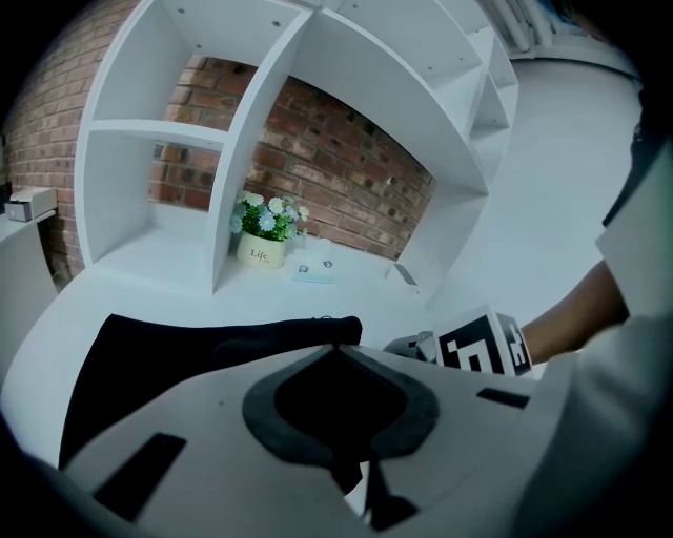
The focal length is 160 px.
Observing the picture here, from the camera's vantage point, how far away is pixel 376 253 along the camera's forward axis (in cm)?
76.7

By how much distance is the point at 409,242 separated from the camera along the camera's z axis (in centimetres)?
71.0

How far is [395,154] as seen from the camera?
53.4 centimetres

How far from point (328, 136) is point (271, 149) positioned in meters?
0.184

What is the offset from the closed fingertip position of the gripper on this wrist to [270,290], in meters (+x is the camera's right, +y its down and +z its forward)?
(-0.150, -0.001, 0.217)

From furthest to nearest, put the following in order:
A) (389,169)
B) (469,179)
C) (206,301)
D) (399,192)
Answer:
1. (399,192)
2. (389,169)
3. (469,179)
4. (206,301)

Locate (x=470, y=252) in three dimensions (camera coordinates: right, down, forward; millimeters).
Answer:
(488, -49, 478)

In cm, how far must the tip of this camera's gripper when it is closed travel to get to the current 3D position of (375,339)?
25.5

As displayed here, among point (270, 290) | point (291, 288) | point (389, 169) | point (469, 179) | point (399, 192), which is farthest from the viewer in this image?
point (399, 192)

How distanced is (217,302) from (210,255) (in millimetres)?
84

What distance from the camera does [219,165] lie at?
0.515 feet

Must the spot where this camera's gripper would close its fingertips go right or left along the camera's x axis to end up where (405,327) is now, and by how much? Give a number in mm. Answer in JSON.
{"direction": "right", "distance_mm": 188}

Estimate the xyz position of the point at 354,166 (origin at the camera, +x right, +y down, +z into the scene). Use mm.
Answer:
(65, -355, 509)

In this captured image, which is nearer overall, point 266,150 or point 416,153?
point 266,150

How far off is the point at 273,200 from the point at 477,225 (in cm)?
67.0

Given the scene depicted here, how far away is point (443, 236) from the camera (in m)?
0.574

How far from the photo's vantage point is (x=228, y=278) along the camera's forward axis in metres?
0.293

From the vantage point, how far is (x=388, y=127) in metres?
0.385

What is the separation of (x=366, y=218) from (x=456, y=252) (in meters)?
0.385

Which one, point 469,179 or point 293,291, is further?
point 469,179

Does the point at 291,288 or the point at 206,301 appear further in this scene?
the point at 291,288

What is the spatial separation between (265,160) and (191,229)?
0.289 metres

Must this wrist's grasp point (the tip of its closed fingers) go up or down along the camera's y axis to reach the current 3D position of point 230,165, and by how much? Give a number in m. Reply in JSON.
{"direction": "up", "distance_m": 0.189}

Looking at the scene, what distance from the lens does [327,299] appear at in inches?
15.23

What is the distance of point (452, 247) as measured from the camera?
53.8 cm

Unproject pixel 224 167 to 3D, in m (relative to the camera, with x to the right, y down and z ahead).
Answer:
(-0.145, -0.128, 0.161)

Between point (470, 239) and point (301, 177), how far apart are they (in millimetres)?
637
